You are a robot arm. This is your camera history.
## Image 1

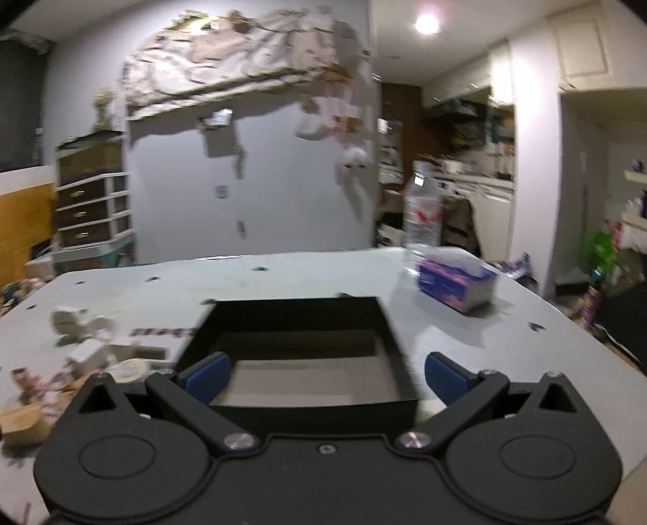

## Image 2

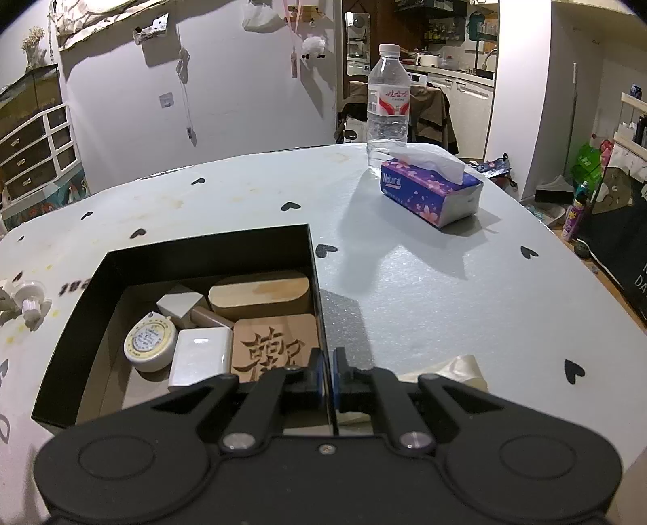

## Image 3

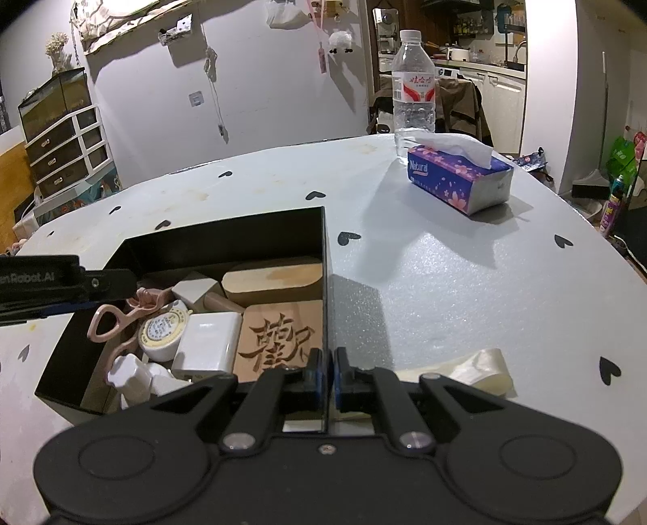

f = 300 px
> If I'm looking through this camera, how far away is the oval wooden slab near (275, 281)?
about 23.1cm
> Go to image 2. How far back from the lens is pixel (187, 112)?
about 92.0cm
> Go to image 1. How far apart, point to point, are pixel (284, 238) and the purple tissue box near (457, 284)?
about 95.9cm
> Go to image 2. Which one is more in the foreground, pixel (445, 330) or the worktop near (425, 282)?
pixel (445, 330)
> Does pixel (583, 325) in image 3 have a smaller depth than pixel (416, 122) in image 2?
yes
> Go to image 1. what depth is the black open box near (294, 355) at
about 34.4cm
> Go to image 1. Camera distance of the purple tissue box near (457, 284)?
about 42.4cm
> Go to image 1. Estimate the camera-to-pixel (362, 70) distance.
about 103.5cm
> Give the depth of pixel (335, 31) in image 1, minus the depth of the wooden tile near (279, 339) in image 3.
73.3cm
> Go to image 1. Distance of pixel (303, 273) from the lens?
about 60.9cm
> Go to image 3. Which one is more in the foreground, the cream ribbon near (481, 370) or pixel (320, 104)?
the cream ribbon near (481, 370)
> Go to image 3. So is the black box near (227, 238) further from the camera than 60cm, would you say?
no
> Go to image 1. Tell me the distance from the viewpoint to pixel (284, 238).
about 128.1cm
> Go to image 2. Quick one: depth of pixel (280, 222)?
about 36.9cm
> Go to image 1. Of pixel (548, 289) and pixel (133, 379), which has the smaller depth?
pixel (133, 379)
